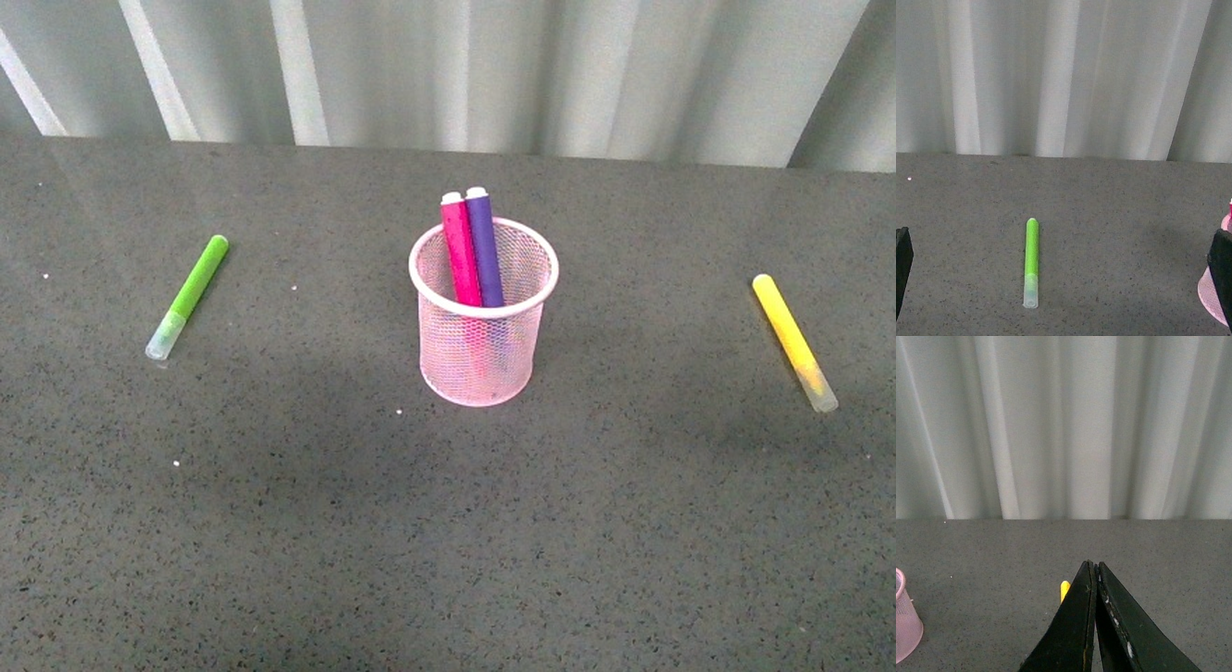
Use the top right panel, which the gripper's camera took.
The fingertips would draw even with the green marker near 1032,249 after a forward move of 10.5 in.
